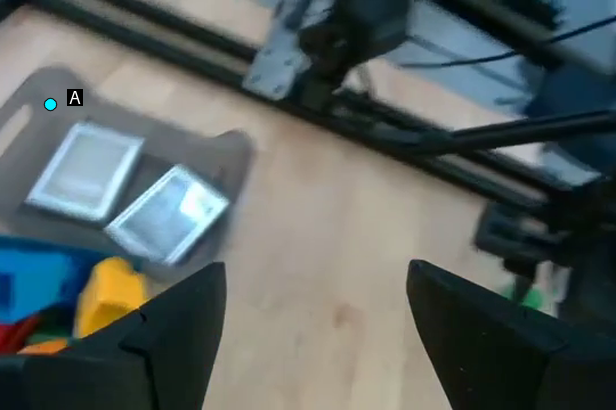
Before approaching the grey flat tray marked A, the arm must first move 8.6 in to the left and 1.2 in up.
